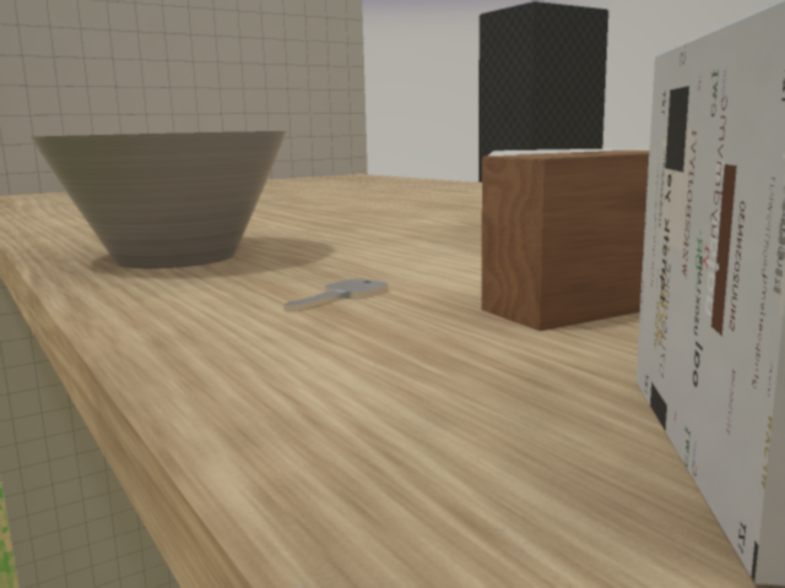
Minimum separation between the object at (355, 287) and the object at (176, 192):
0.087 m
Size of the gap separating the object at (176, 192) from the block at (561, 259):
0.136 m
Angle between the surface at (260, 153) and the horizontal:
65 deg
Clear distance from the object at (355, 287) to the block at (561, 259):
0.048 m
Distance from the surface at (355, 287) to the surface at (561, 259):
0.093 m
